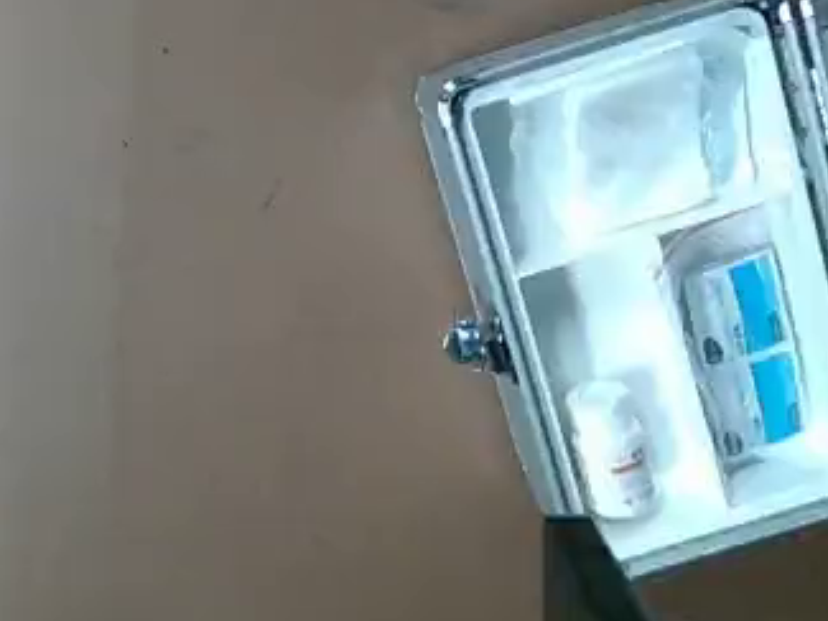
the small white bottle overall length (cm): 6.6
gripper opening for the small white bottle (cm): 3.6
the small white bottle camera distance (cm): 46.4
